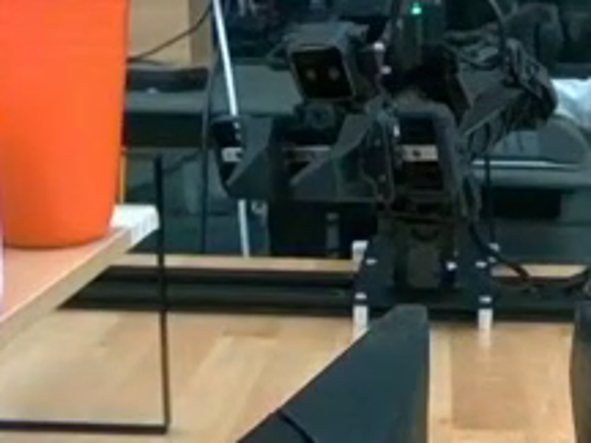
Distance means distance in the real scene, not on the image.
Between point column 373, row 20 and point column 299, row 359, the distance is 0.268 m.
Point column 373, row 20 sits 0.678 m from the camera.
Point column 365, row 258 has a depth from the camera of 0.808 m.
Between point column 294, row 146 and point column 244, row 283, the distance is 0.222 m.
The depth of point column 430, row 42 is 0.669 m.
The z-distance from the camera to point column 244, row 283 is 0.838 m.
